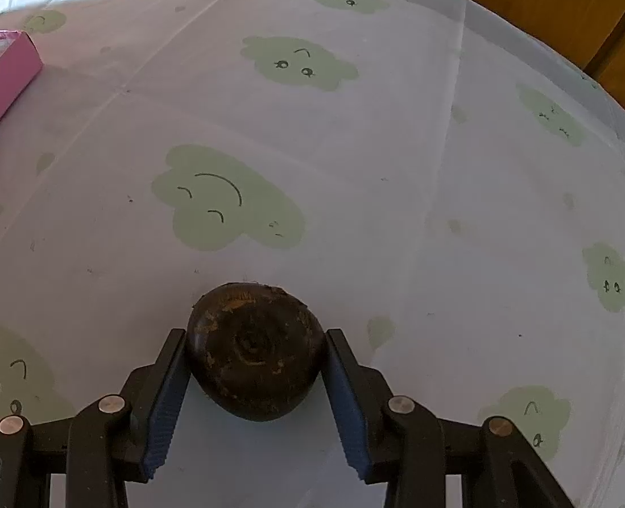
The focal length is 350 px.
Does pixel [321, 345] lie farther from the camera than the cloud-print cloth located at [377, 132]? no
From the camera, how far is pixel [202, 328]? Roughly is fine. 102 mm
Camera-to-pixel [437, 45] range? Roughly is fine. 204 mm
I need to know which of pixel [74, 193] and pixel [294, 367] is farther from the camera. pixel [74, 193]
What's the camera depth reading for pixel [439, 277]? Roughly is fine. 146 mm
